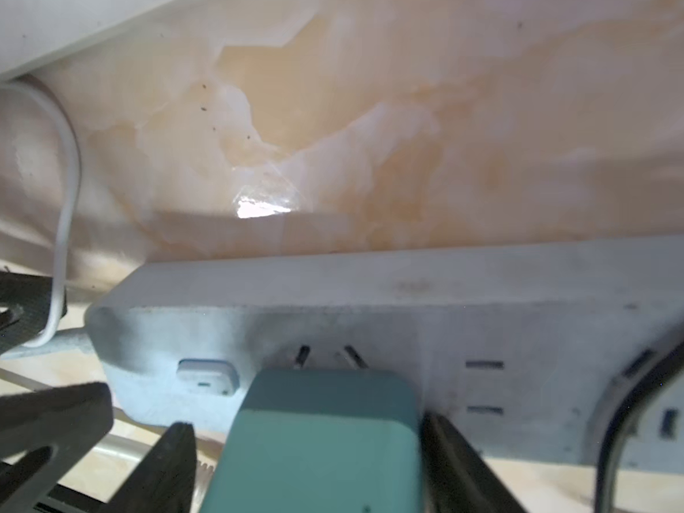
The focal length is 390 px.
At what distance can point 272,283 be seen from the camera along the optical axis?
0.345 feet

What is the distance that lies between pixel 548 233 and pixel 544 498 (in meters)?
0.10

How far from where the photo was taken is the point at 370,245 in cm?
11.5

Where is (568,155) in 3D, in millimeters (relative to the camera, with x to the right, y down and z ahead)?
(54, -23, 96)

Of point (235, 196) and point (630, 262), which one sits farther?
point (235, 196)

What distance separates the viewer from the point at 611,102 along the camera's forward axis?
0.296 ft

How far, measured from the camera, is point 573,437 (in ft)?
0.32

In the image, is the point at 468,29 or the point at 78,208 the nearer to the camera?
the point at 468,29

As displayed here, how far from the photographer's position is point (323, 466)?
7.7cm

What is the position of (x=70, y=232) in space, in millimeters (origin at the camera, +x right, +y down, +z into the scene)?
(-99, -8, 132)

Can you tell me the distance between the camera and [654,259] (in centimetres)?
9.2

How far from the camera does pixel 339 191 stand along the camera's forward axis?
0.11 m

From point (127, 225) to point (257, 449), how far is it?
0.282ft

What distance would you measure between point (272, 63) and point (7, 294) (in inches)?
4.26

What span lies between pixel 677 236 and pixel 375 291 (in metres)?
0.07

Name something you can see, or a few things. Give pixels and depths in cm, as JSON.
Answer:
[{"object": "pale grey power strip", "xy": [424, 309], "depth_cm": 9.0}]

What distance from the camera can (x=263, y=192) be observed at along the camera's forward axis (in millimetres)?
113

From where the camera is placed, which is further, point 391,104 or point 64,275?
point 64,275
